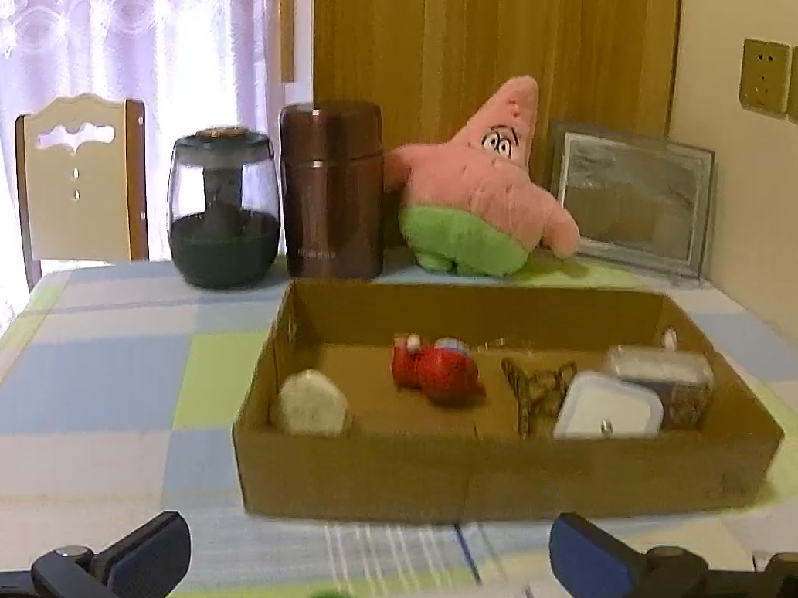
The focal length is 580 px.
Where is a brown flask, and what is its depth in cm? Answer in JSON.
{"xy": [329, 143], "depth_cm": 54.6}
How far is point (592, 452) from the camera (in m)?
0.295
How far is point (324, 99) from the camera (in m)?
0.609
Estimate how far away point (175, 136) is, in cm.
134.7
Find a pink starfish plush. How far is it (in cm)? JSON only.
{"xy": [466, 181], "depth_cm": 57.6}
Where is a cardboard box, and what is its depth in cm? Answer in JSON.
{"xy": [415, 460], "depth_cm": 30.0}
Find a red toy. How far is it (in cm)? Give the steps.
Pixel: (440, 370)
Opposite edges: (392, 365), (478, 375)
Span in the image = sqrt((478 - 392)^2 + (375 - 365)^2) = 87 px
True span: about 6.5 cm
Distance = focal length * true span / span in the image = 580 * 6.5 / 87 = 43.3 cm
